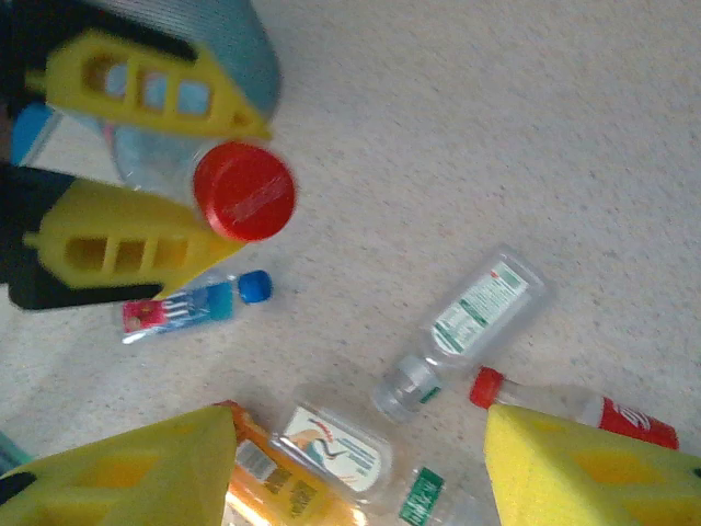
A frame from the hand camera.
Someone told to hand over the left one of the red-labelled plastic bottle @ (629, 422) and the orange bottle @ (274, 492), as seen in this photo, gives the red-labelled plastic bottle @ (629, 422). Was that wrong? yes
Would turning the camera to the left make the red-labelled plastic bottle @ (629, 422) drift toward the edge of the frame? yes
